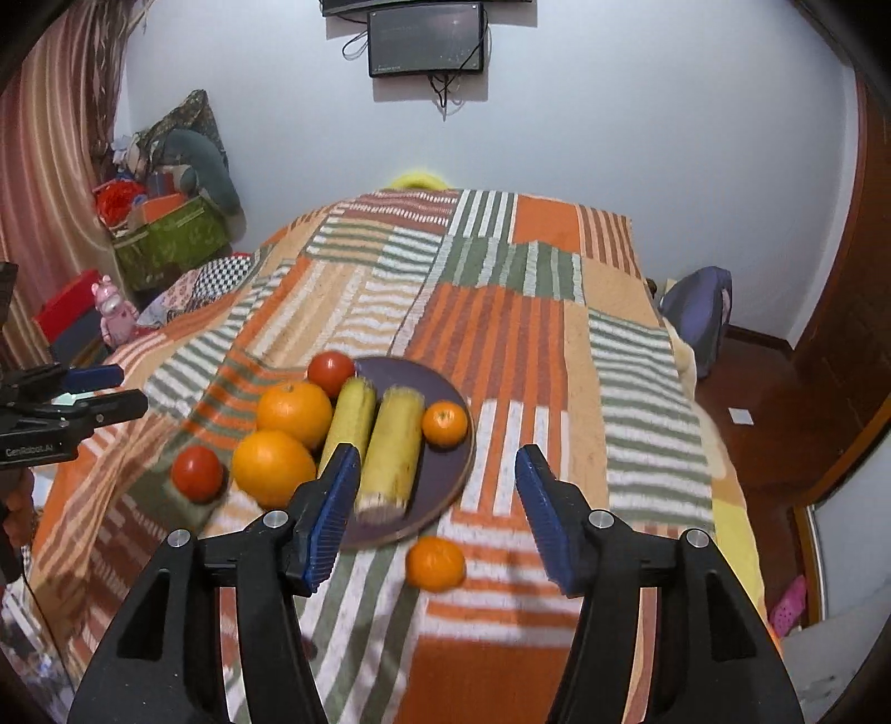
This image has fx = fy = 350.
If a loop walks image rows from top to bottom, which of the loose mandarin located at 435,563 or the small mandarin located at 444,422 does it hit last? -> the loose mandarin
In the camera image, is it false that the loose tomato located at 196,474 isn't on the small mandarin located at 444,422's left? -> yes
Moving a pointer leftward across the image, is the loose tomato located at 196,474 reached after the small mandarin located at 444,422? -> yes
